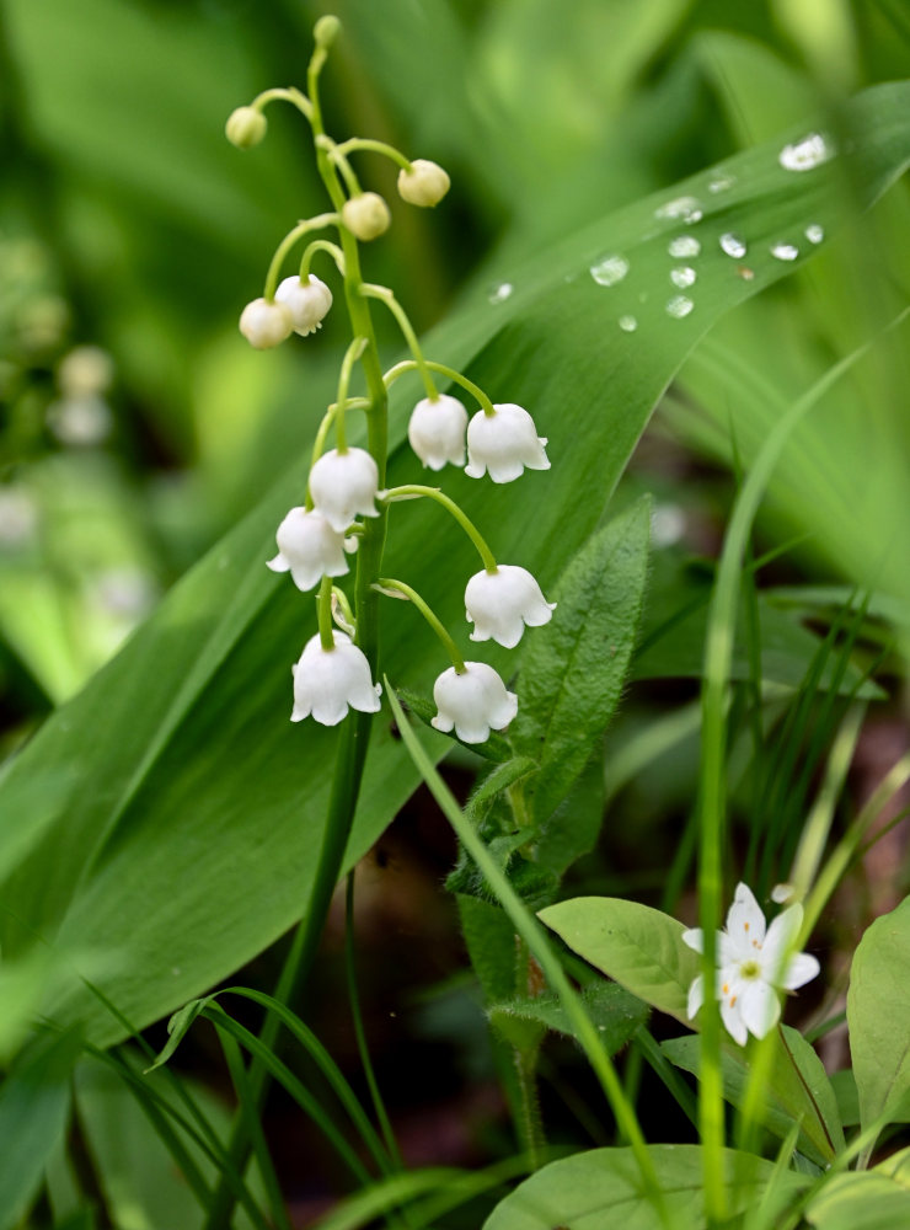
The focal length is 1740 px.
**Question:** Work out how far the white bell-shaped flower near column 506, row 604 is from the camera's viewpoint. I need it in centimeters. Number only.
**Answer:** 16.7

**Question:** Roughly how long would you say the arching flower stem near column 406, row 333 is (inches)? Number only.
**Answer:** 0.5

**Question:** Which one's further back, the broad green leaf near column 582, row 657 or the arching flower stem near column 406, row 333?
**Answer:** broad green leaf

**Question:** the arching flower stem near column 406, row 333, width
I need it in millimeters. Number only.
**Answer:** 1

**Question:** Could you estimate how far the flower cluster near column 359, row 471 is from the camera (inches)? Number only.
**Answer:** 6.1

